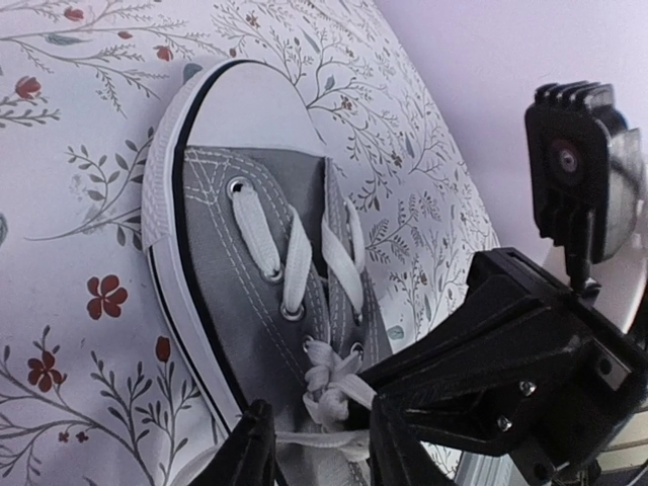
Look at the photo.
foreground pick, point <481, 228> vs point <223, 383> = point <223, 383>
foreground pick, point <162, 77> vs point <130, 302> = point <130, 302>
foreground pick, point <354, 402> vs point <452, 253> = point <354, 402>
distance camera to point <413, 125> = 39.4 cm
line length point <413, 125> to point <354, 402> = 36.4 cm
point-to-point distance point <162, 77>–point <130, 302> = 11.2 cm
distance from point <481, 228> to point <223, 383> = 47.0 cm
